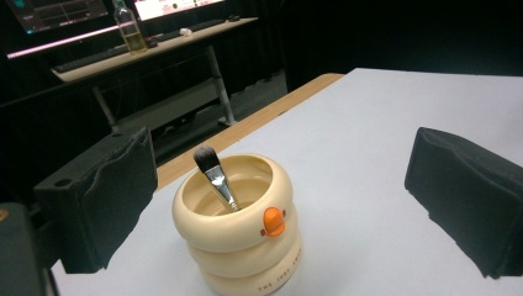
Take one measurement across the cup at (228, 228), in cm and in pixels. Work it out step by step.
True span ≈ 9.4 cm
Endpoints: (182, 237), (296, 216)
Apparent span = √((296 − 182)² + (237 − 216)²) = 116 px
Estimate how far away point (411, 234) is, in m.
0.253
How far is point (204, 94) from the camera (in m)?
1.867
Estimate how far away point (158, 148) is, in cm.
193.9
